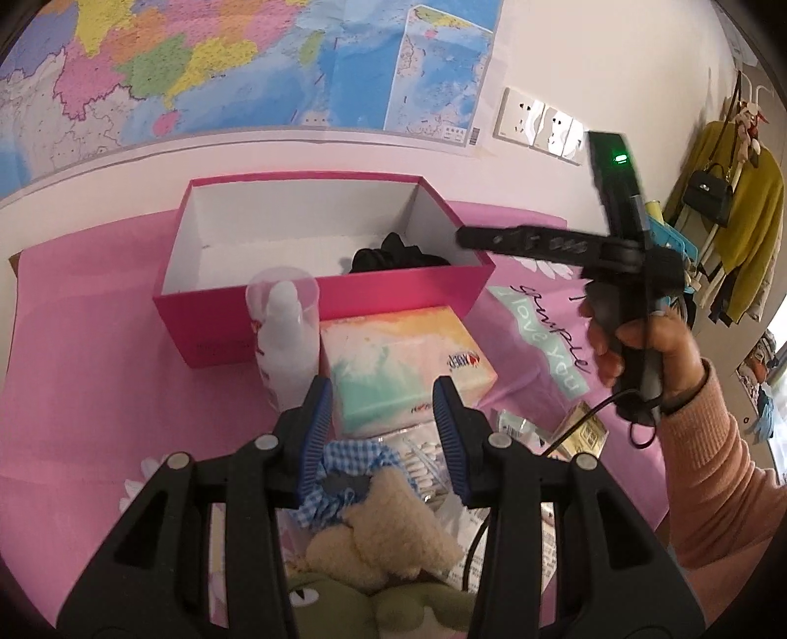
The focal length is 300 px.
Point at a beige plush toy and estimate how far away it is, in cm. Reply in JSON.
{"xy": [389, 521], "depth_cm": 12.4}
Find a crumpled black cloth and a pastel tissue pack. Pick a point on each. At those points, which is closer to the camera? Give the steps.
Crumpled black cloth: pixel (394, 255), depth ≈ 33.1 cm
Pastel tissue pack: pixel (404, 363), depth ≈ 21.0 cm
Compare the depths: 21.0 < 33.1
Closer: pastel tissue pack
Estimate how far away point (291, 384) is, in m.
0.192
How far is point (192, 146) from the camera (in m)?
0.268
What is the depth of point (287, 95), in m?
0.269
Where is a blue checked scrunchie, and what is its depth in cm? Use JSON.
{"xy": [354, 457], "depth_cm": 16.6}
